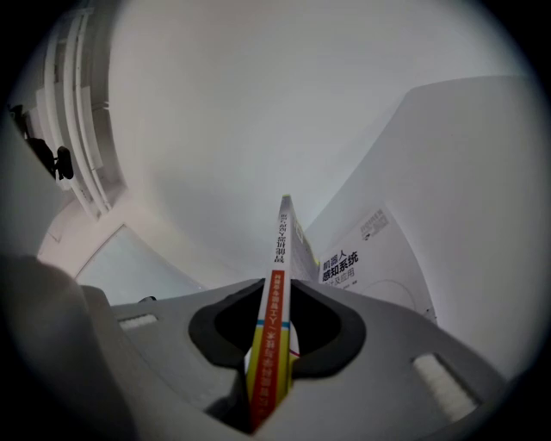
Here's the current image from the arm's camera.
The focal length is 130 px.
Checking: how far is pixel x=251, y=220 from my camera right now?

Around 707 mm.

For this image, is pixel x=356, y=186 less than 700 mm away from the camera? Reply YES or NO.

YES

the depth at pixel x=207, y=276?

Depth: 963 mm.

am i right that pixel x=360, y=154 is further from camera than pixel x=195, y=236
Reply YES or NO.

NO

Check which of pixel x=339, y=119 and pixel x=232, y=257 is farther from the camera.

Pixel x=232, y=257 is the farther one.

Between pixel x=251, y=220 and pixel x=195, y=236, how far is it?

~472 mm

